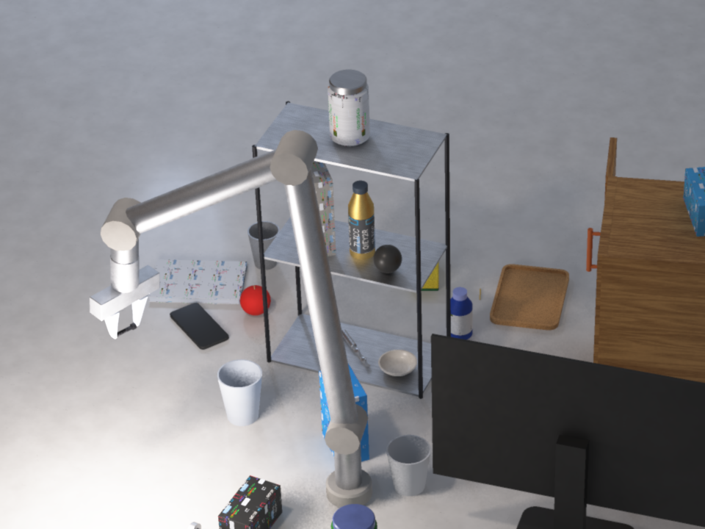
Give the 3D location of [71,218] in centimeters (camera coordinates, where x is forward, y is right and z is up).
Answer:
(529.2, -63.2, 10.3)

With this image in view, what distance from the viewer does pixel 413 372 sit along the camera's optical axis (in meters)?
4.816

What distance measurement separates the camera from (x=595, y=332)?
14.387ft

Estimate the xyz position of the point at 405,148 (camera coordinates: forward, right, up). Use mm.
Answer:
(4522, 102, 224)

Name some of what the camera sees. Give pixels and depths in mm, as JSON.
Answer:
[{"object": "cup", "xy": [408, 463], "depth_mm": 4464}, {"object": "bottle", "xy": [361, 222], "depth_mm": 4630}]

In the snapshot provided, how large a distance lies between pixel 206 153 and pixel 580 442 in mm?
1580

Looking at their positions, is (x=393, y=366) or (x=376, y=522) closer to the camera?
(x=376, y=522)

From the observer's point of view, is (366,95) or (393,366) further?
(393,366)

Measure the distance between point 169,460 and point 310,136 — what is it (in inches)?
34.09

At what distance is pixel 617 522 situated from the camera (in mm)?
4454

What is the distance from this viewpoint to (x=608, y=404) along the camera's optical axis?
163.72 inches

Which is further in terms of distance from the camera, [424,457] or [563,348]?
[563,348]

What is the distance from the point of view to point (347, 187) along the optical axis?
17.566 feet

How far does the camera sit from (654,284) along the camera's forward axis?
429.1cm

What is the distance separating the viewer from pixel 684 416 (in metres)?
4.120

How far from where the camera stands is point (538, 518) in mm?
4455

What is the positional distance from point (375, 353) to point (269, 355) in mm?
220

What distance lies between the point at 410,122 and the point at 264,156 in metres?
1.506
